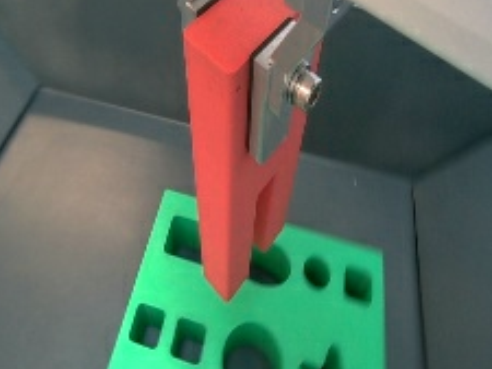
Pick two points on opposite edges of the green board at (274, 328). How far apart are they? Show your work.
Real size: about 23.5 cm
Opposite edges: (121, 328), (383, 328)
Size in the image = 383 - 121 = 262 px
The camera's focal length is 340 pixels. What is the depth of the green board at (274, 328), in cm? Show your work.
Distance = focal length * real size / size in the image = 340 * 23.5 / 262 = 30.5 cm
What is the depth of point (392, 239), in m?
0.401
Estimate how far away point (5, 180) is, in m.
0.430
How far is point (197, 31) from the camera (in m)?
0.117
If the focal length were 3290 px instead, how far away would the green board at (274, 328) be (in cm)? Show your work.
Distance = focal length * real size / size in the image = 3290 * 23.5 / 262 = 295.1 cm
